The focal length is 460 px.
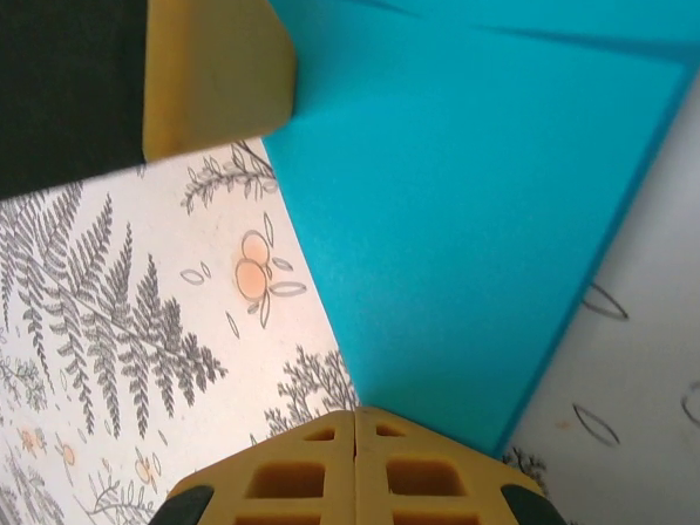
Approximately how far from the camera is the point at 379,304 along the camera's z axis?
8.7 cm

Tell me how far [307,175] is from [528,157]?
1.67 inches

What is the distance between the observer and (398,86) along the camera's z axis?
0.253 feet

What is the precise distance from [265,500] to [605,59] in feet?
0.24

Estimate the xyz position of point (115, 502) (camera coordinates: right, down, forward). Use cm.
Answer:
(-8.7, 8.9, 16.9)

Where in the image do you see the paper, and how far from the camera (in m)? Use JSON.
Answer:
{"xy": [469, 196], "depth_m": 0.073}

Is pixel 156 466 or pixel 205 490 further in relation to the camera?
pixel 156 466

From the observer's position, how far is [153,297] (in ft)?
0.44

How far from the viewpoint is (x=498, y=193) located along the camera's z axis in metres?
0.07

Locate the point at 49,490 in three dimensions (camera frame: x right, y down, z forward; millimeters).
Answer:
(-135, 102, 206)

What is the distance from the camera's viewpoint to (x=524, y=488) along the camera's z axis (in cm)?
6.3

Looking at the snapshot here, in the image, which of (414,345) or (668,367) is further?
(414,345)

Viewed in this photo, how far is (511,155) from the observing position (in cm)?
6.8

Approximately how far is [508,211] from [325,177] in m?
0.04

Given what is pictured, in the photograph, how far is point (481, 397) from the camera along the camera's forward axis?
7.7 cm

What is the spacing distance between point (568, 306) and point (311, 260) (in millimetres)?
49

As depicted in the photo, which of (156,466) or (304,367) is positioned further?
(156,466)

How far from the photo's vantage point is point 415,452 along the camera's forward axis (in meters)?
0.07
